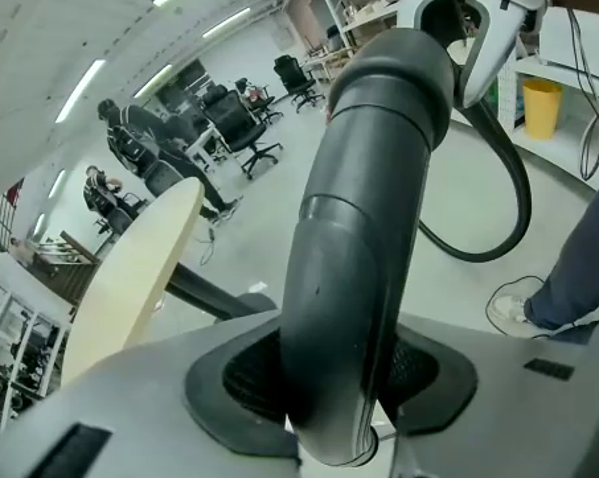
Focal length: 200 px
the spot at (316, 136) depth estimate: 228 cm.
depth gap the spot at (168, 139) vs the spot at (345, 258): 137 cm.
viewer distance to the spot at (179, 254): 41 cm.
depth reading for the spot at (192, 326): 135 cm.
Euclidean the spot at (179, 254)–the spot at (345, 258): 44 cm.
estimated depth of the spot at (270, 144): 296 cm.
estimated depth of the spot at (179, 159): 146 cm.
